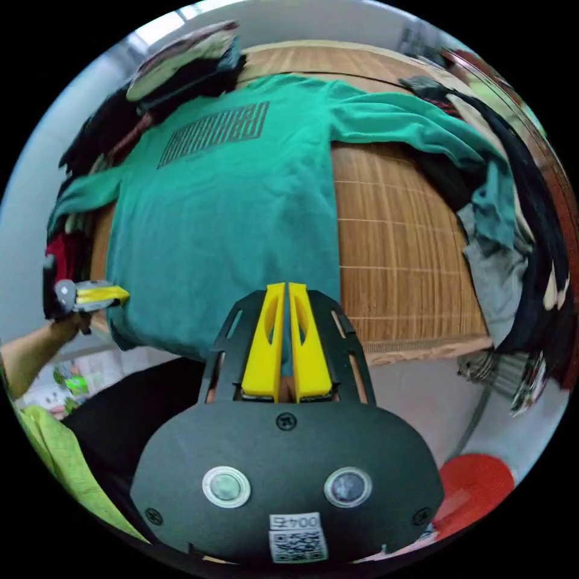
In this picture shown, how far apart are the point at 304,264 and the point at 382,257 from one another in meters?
0.102

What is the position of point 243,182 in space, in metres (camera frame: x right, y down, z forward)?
(-0.074, -0.170, 0.219)

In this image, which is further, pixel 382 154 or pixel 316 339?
pixel 382 154

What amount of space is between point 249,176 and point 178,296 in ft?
0.714

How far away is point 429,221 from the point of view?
0.614 feet

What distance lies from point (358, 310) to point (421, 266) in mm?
112

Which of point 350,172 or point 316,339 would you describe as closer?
point 316,339

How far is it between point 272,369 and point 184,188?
33.8 cm

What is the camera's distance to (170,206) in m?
0.239

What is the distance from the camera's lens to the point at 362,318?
0.201 meters

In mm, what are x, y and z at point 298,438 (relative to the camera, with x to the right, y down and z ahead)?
(2, 44, 40)

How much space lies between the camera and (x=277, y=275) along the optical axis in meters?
0.207

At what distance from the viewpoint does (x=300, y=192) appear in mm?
201

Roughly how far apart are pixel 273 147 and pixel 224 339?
293mm

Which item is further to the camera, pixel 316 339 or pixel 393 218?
pixel 393 218

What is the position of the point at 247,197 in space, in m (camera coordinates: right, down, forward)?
(-0.065, -0.139, 0.217)

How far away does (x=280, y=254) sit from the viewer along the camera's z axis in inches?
8.15

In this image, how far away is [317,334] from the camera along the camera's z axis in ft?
0.266

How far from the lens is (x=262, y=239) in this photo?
21.1 cm

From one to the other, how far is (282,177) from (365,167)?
5.08 inches

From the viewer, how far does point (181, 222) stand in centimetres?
23.5
